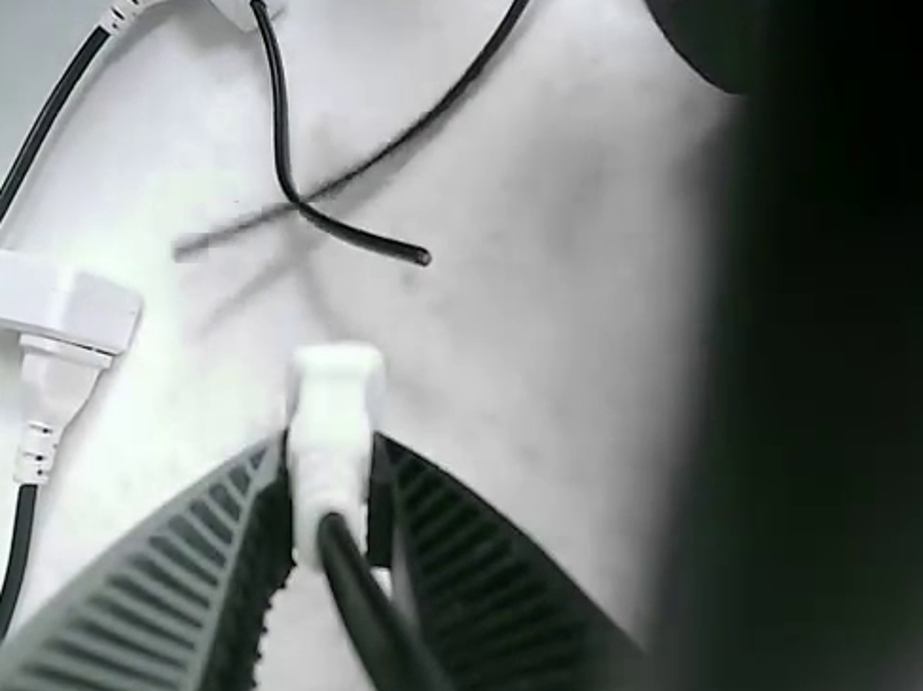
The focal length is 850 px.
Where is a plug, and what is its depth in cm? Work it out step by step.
Position in the image: (332, 392)
Edge pixels: (286, 450), (370, 459)
Span in the image = √((370 - 286)² + (459 - 450)²) = 84 px
Physical span ≈ 1.2 cm
Distance from the camera = focal length · physical span / span in the image = 850 · 1.2 / 84 = 12.1 cm
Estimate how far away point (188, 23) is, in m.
0.26
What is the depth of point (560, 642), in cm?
8.9
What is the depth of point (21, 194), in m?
0.27
